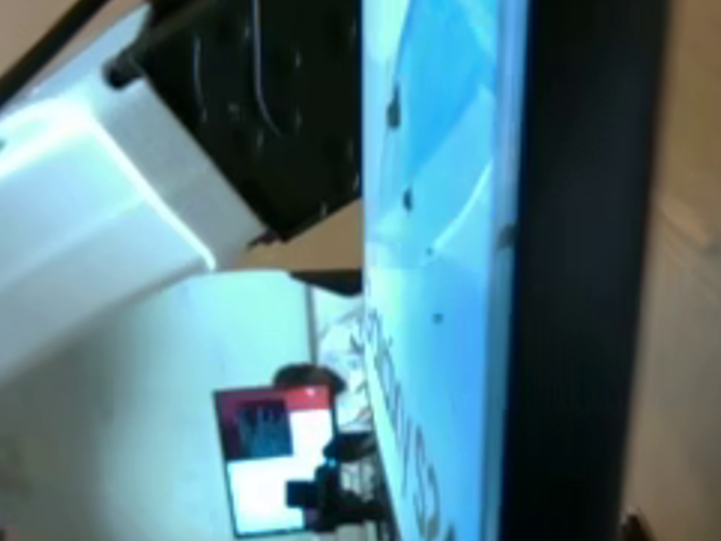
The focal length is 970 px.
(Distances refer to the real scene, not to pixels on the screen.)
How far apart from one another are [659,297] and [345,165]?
312mm

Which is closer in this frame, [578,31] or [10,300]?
[578,31]

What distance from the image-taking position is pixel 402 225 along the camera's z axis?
0.280ft

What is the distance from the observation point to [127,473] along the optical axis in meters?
4.394

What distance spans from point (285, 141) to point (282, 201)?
1.5 cm

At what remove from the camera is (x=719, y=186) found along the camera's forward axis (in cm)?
42.2

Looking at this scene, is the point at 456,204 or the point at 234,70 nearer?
the point at 456,204

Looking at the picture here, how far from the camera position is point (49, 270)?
262 mm

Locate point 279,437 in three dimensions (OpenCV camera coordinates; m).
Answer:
(-0.317, 0.685, 3.978)

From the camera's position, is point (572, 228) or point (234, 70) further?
point (234, 70)

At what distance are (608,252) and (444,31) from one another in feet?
0.070

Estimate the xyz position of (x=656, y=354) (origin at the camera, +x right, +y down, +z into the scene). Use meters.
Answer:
(0.161, 0.045, 0.511)

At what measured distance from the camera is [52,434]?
14.303 feet

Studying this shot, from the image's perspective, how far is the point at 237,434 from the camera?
4005 millimetres

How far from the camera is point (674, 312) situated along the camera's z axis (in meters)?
0.483

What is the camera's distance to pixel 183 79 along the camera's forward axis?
0.240m

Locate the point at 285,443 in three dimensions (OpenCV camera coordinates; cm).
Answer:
(-29.4, 71.1, 398.2)

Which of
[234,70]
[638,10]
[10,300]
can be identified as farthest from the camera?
[10,300]

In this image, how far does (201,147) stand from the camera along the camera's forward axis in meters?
0.244

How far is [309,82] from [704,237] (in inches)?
10.68

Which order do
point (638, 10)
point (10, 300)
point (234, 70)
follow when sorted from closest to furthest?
point (638, 10)
point (234, 70)
point (10, 300)

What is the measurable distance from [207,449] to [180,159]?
13.918 ft
